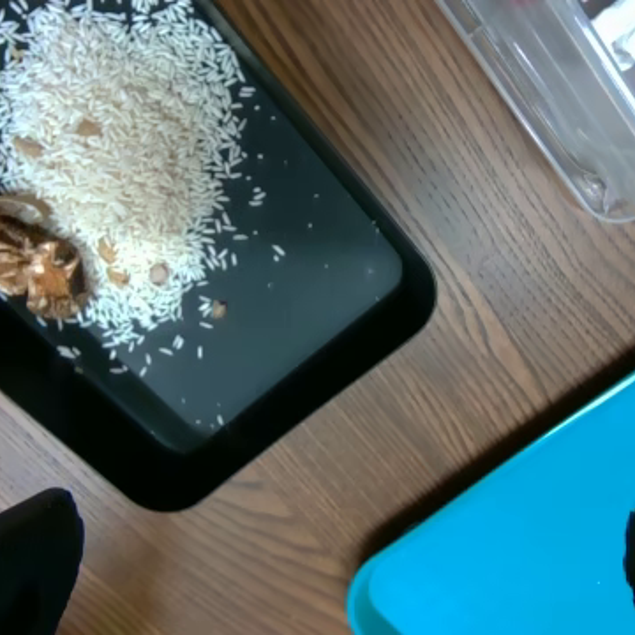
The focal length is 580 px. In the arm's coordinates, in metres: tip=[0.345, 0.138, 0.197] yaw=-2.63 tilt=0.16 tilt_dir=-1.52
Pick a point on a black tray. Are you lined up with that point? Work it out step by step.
Black tray: pixel (328, 307)
Where the gripper would land: (327, 262)
Gap right in the picture: about 0.001 m
Gap up in the picture: about -0.025 m
Picture right, in the arm's axes = (cos(yaw), sin(yaw)) = (cos(-2.63), sin(-2.63)) = (-0.872, -0.490)
Picture up, in the arm's axes = (-sin(yaw), cos(yaw)) = (0.490, -0.872)
Move = gap right * picture right + gap up * picture up = 0.001 * (-0.872, -0.490) + (-0.025) * (0.490, -0.872) = (-0.013, 0.021) m
Target = tip + move = (0.345, 0.138) + (-0.013, 0.021) = (0.332, 0.159) m
Distance to move = sqrt((-0.013)^2 + 0.021^2) = 0.025 m
Lined up (within 0.02 m)? 0.025 >= 0.02, so no
